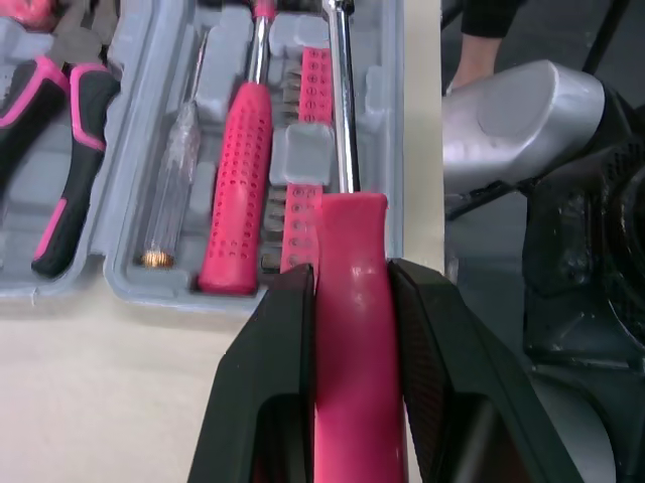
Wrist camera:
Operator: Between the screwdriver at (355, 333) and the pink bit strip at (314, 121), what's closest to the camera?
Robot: The screwdriver
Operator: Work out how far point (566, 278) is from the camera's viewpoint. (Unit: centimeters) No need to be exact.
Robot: 22 cm
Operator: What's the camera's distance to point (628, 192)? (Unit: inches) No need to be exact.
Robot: 9 in
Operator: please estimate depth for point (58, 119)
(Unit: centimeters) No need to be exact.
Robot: 19 cm
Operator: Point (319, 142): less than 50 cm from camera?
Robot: Yes
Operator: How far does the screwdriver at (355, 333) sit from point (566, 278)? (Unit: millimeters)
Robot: 193 mm
